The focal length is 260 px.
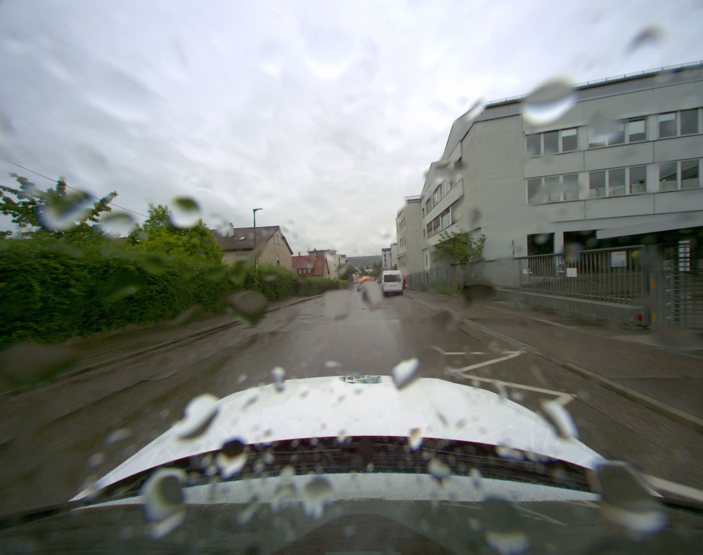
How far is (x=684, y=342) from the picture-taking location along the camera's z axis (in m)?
5.30

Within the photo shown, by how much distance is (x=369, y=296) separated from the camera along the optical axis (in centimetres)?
2321

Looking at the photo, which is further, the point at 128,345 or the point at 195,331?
the point at 195,331

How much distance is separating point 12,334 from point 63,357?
954 mm

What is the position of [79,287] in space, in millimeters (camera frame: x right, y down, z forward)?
(-6826, 285, 6488)

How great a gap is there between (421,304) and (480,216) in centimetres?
1030

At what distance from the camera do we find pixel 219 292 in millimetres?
12794

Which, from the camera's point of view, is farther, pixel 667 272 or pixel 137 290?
pixel 137 290

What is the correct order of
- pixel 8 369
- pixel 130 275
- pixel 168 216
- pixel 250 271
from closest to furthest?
1. pixel 8 369
2. pixel 130 275
3. pixel 168 216
4. pixel 250 271

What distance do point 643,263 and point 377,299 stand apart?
47.4 feet

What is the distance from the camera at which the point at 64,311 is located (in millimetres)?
6339

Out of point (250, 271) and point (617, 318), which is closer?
point (617, 318)

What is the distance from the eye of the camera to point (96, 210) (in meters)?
9.50

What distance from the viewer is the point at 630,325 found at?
708 cm

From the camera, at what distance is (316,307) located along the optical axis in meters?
15.2

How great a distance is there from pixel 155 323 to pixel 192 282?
2.13m

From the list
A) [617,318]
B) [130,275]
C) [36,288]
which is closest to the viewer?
[36,288]

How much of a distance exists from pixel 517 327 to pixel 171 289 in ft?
37.3

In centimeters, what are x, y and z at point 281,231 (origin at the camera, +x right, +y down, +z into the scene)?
(-997, -588, 3485)

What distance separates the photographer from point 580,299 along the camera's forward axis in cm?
840

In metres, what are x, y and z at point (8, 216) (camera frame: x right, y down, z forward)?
(-11.16, -1.87, 8.44)

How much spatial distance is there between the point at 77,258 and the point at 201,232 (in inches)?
301

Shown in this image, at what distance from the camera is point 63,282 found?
6.24 meters
